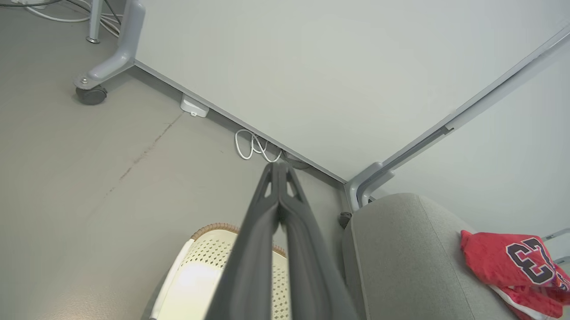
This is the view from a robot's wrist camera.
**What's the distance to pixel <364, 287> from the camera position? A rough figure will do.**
0.55 m

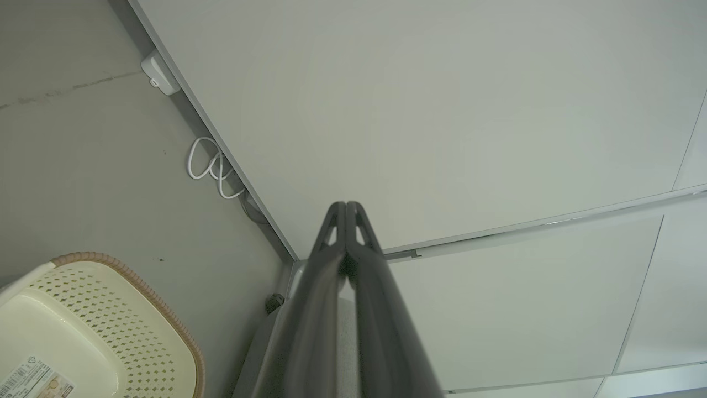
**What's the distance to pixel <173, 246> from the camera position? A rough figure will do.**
0.59 m

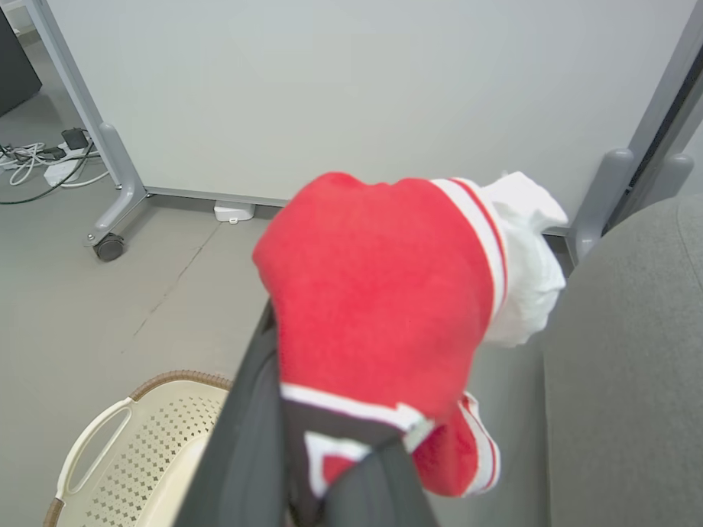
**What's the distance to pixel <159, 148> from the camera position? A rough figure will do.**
0.76 m

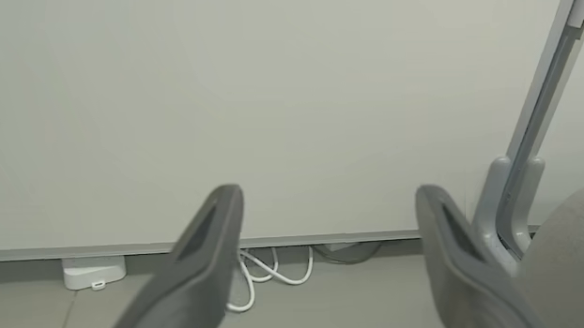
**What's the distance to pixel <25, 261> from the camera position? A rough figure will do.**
0.82 m

